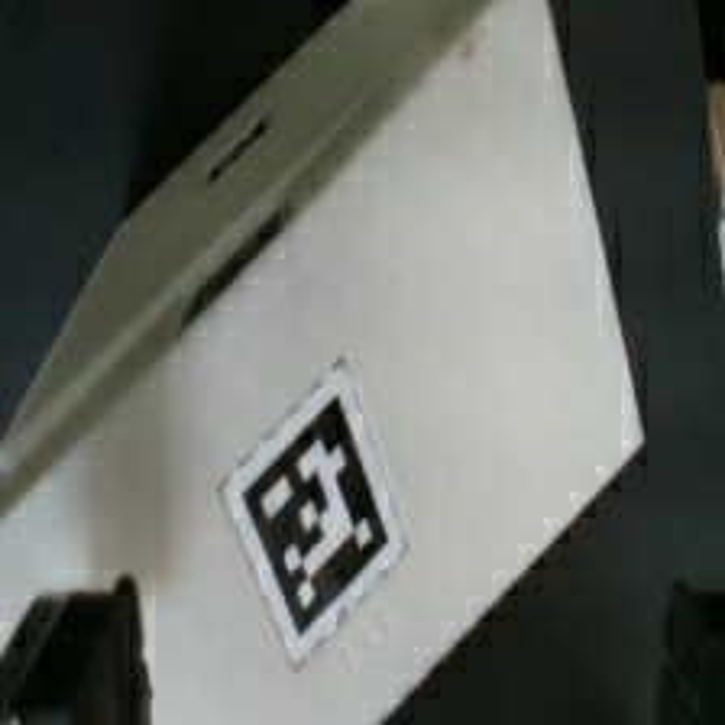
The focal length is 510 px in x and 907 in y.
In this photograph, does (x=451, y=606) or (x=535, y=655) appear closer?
(x=451, y=606)

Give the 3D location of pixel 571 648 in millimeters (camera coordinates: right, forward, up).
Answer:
(138, 348, -112)

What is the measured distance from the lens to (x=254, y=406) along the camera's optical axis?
0.284ft

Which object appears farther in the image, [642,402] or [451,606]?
[642,402]

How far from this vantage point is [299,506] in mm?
91

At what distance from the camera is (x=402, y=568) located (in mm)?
97

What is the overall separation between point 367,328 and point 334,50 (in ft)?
0.326

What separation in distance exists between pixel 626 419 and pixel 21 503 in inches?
4.26

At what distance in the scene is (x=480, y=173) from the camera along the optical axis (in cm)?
8.7

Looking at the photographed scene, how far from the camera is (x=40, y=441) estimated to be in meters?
0.101

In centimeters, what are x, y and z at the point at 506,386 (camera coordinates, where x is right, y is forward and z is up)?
(2.6, 9.5, -0.3)

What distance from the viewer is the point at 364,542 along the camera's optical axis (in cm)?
9.5

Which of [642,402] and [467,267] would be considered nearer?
[467,267]

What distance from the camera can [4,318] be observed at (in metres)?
0.230

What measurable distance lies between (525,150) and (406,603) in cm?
5.2

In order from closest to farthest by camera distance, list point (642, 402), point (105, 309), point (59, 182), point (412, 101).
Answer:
1. point (412, 101)
2. point (105, 309)
3. point (59, 182)
4. point (642, 402)

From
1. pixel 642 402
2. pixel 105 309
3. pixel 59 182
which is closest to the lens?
pixel 105 309

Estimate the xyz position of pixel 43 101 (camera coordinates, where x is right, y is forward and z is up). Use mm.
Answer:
(-138, 218, 61)

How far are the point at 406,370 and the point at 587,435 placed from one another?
0.038 metres

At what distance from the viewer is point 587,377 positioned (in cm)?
9.7

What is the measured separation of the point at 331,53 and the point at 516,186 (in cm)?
10.0

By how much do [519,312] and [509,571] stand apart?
0.030m

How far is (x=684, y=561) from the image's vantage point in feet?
1.173
